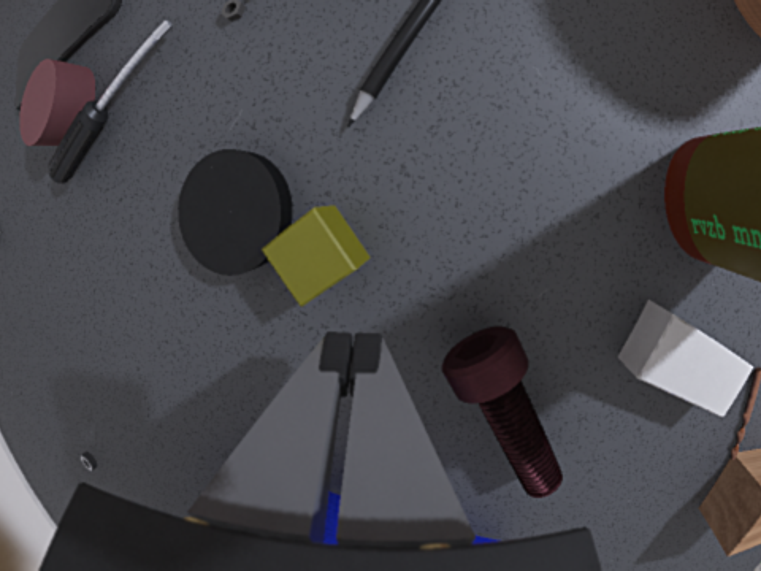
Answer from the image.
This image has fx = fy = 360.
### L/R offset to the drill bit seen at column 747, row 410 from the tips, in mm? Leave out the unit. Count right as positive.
222

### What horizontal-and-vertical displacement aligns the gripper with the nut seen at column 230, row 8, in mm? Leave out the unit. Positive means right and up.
[-64, 118]

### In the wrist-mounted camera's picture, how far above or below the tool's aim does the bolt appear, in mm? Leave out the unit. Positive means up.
-34

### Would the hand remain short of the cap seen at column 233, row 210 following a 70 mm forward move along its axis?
no

